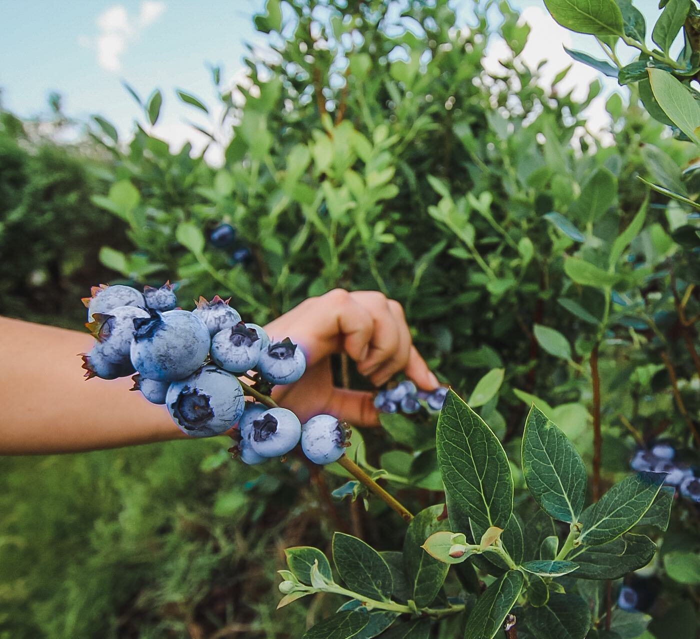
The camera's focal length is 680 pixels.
the cluster of blueberries at x=204, y=369 real-world length = 0.06 meters.
